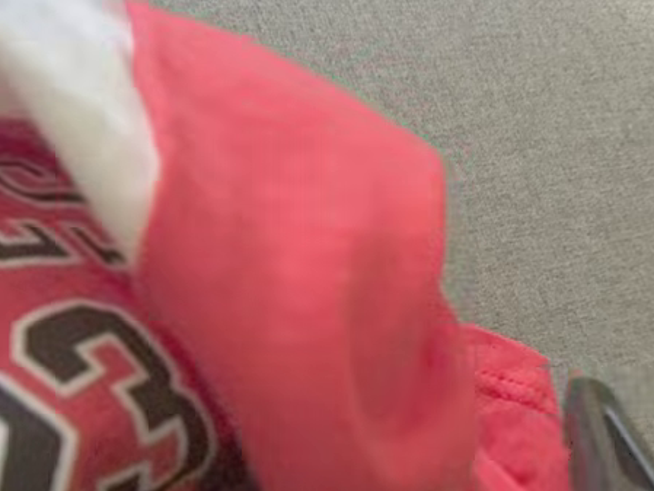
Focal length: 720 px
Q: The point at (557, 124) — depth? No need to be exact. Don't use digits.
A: Twenty-six centimetres.
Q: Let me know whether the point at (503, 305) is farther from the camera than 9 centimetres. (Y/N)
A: Y.
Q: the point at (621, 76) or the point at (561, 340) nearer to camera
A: The point at (561, 340).
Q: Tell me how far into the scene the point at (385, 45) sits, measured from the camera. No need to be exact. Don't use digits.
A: Twenty-five centimetres.
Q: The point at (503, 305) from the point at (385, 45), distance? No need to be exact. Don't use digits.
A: Ten centimetres.
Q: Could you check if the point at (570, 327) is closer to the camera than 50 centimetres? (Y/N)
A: Y.
